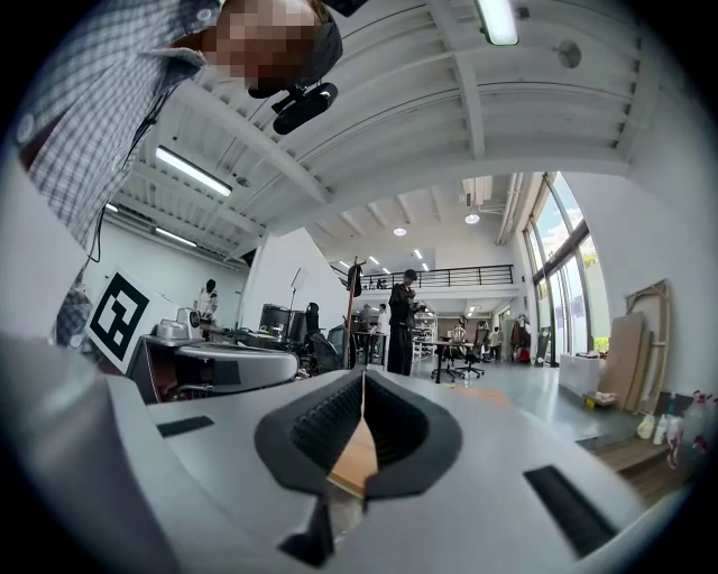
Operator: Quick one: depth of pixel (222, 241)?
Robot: approx. 3.70 m
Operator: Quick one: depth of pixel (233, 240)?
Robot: approx. 3.76 m
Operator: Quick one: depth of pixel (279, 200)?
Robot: approx. 2.38 m
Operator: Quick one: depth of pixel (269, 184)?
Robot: approx. 2.02 m
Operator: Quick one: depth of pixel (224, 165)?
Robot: approx. 1.60 m
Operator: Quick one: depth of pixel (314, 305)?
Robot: approx. 2.85 m
